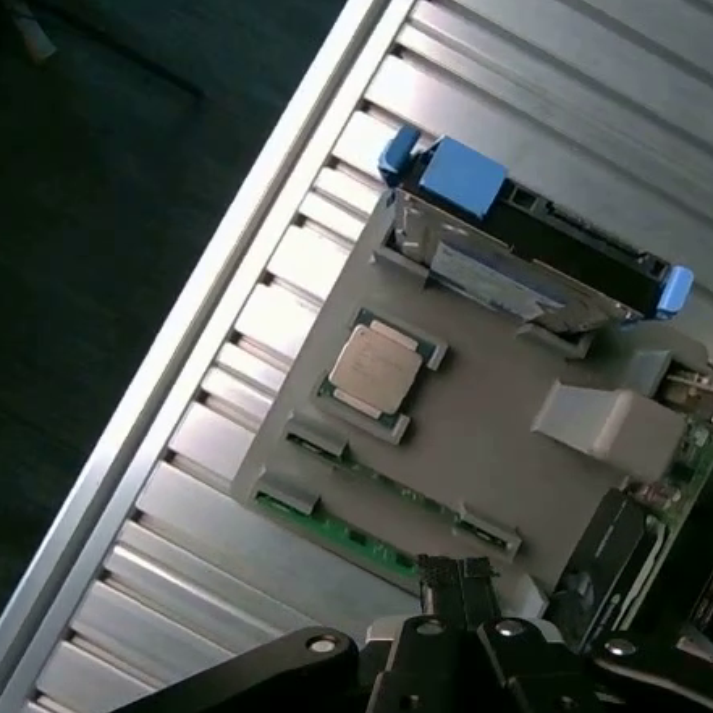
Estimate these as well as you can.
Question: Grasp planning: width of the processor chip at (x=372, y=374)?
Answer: 1.7 in.

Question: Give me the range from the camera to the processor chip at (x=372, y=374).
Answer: 14.1 in.

